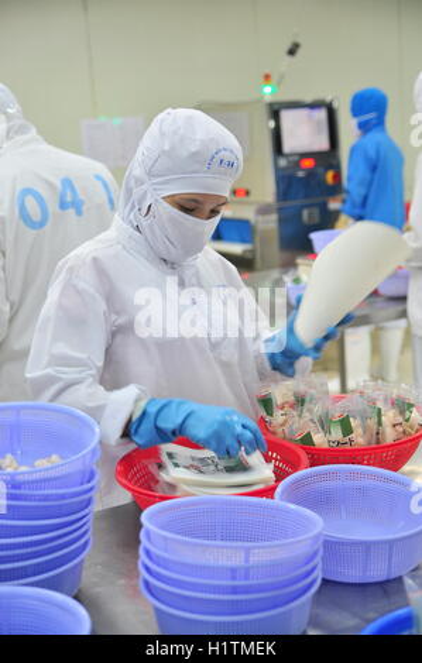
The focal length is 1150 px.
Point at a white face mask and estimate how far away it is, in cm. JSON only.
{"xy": [175, 232], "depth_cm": 205.1}
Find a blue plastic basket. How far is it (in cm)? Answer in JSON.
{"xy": [227, 583], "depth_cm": 150.1}
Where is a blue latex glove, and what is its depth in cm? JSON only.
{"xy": [196, 426], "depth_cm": 183.0}
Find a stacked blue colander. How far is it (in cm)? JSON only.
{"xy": [230, 564], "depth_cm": 150.0}
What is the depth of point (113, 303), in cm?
206.3
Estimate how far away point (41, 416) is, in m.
1.863
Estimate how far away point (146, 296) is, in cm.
207.8
